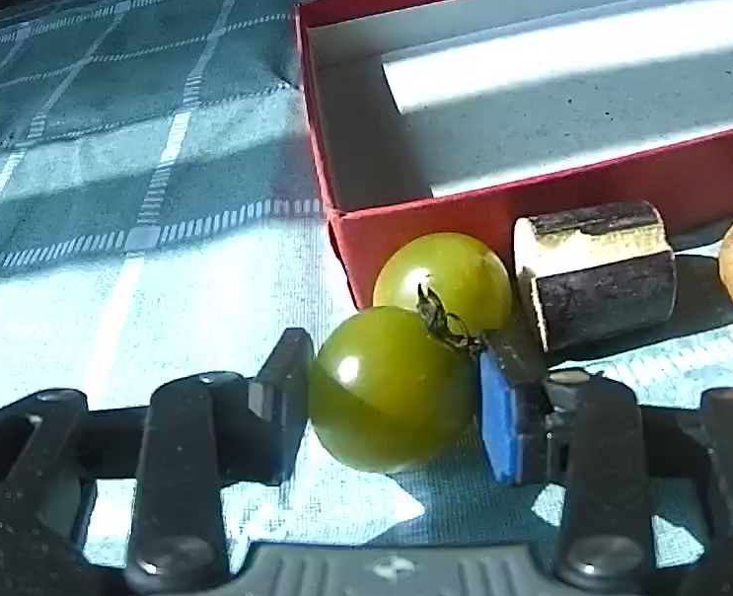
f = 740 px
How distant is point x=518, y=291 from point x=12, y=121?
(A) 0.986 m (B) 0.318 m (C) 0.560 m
B

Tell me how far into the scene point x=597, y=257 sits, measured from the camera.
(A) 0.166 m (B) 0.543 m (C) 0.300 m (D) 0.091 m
A

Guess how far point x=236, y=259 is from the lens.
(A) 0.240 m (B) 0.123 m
A

